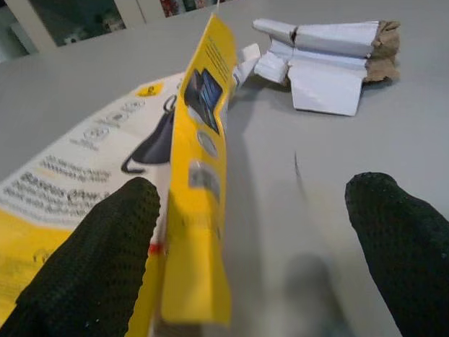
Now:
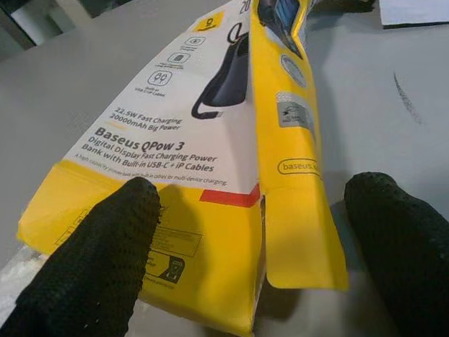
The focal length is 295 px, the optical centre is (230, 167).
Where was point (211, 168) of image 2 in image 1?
hidden
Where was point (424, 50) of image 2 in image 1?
[322, 135]
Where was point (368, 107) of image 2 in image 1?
[274, 179]
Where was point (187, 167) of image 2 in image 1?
hidden
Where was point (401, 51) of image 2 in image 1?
[307, 132]
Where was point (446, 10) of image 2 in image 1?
[340, 105]
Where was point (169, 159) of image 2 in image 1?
hidden
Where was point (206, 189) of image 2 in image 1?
hidden
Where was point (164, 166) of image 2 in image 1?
hidden
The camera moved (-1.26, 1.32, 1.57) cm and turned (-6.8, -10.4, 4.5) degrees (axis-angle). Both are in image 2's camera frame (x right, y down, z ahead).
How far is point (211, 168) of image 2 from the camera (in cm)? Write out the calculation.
Same point in image 1: hidden, so can't triangulate
Depth by eye ≈ 11.7 cm
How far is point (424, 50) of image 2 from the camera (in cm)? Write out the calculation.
Same point in image 1: (322, 135)
Lens distortion: small
Corrected for the turn = (322, 135) rotated by (6.8, 10.4, -4.5) degrees = (383, 85)
Shift in x = 383 − 424 = -41 px
Pixels from centre = 383 − 230 = 153 px
Depth = (focal length × move right − pixels from centre × move ahead) ÷ shift = (295 × (-1.26) − 153 × 1.57) ÷ (-41) = (-371.7 − 240.21) ÷ (-41) = -611.91 ÷ (-41) = 14.9 cm
